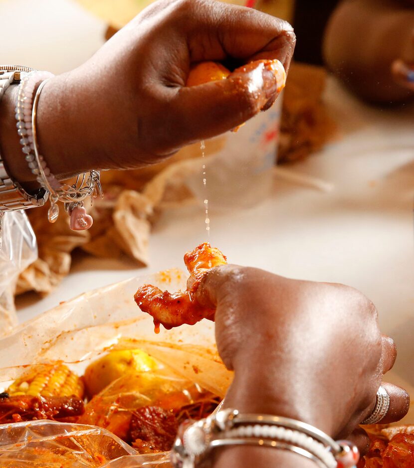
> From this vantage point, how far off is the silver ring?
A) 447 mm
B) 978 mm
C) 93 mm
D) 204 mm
A) 447 mm
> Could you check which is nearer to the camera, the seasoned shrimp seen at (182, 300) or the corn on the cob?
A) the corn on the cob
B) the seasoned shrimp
B) the seasoned shrimp
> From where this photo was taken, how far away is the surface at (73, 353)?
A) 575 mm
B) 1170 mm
A) 575 mm
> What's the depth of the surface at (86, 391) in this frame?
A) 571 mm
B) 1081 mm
A) 571 mm
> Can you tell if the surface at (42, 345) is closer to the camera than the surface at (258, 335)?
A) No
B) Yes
A) No
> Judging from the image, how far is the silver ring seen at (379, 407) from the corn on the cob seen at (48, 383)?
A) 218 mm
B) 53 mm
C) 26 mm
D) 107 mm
A) 218 mm
